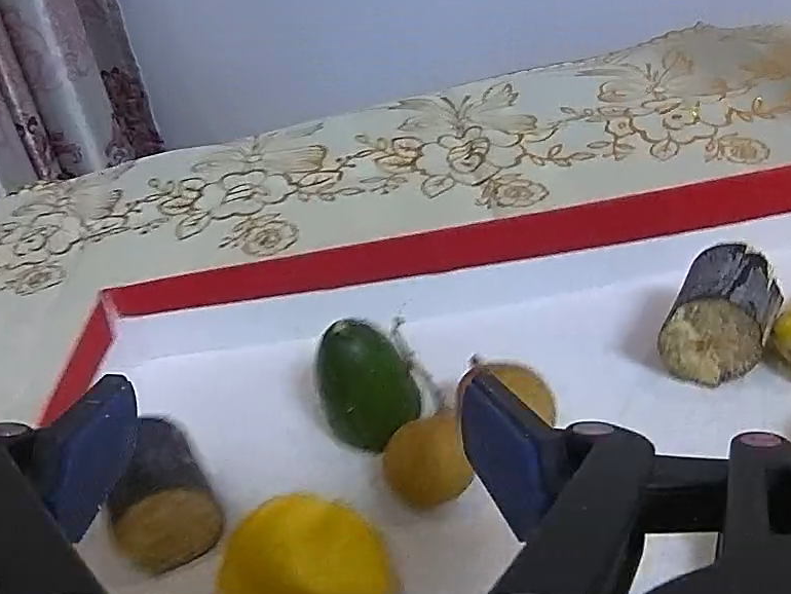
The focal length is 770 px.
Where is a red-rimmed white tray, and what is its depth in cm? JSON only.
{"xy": [218, 359], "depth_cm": 29.0}
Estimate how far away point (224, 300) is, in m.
0.29
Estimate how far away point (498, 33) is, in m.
1.00
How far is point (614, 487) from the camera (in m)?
0.08
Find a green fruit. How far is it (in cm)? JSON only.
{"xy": [361, 373], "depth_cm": 22.2}
